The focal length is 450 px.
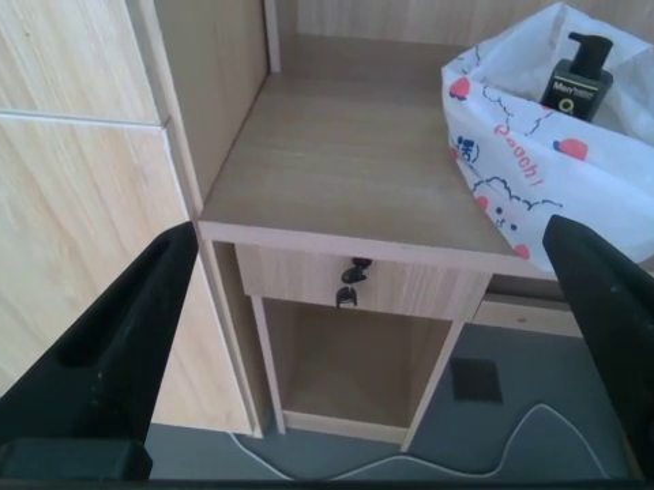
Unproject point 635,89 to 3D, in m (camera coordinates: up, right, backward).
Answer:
(0.188, 0.372, -0.541)

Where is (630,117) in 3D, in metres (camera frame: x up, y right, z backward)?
(0.156, 0.372, -0.550)

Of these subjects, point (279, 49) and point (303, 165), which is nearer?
point (303, 165)

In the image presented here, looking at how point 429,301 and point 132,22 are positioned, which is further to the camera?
point 429,301

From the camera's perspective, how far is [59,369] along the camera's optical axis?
78 mm

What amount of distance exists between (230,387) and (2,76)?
57.1 cm

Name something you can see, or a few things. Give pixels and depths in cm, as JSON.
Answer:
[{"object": "keyed drawer", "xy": [354, 278], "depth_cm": 50.2}]

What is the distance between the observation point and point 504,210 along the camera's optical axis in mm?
454

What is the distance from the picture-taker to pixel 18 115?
0.411 m

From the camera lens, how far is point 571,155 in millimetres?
410

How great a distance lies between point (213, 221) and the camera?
1.560ft

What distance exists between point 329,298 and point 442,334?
8.09 inches

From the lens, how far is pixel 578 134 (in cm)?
40.8

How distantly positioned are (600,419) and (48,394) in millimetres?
1243

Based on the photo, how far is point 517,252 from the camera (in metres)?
0.450

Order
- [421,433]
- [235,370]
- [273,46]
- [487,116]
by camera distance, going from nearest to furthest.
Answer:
[487,116] → [273,46] → [235,370] → [421,433]

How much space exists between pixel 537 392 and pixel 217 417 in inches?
29.82

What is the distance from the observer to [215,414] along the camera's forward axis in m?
0.883
